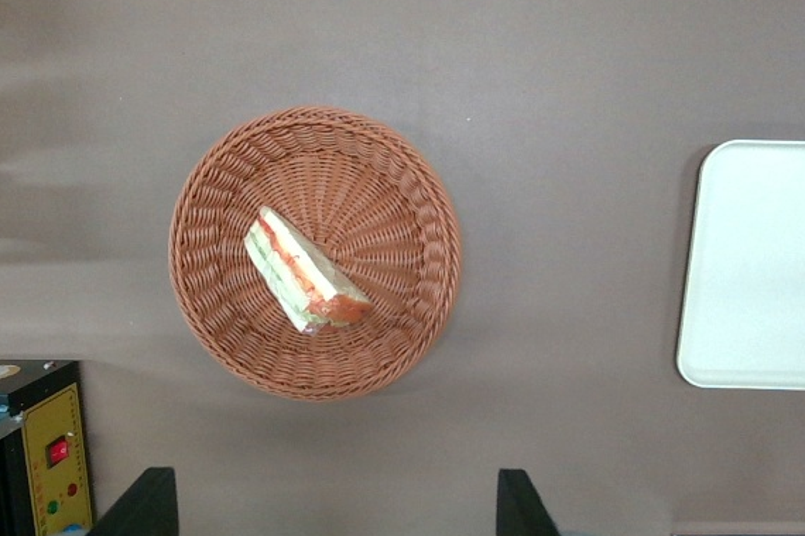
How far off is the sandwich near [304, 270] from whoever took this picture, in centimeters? ~50.0 centimeters.
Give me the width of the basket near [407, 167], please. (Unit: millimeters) ~291 millimeters.
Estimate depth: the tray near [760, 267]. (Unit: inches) ~22.9 inches.
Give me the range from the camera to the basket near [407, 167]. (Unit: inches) ~21.1 inches.
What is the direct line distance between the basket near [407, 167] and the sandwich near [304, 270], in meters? ~0.145 meters.
